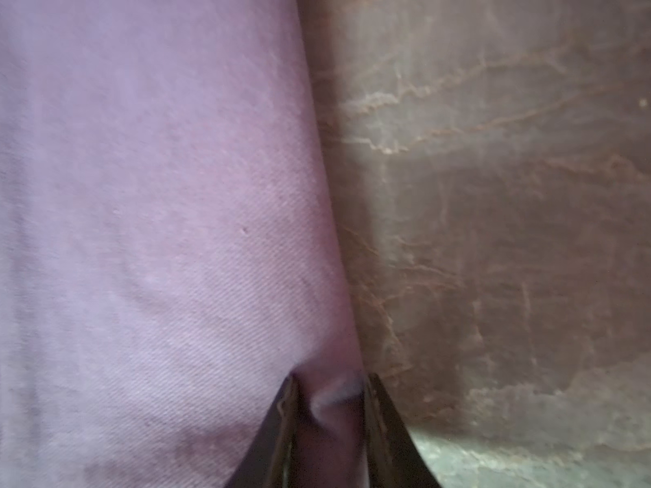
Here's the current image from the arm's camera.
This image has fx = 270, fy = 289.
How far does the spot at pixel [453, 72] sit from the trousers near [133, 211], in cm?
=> ~11.4 cm
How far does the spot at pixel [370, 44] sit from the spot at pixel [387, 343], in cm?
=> ~9.9 cm
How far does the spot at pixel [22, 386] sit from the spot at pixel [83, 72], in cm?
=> ~10.7 cm
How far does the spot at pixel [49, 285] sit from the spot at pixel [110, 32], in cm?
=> ~8.4 cm
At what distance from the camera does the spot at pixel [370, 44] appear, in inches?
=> ~3.7 in
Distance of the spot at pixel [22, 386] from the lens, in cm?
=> ~10.2 cm
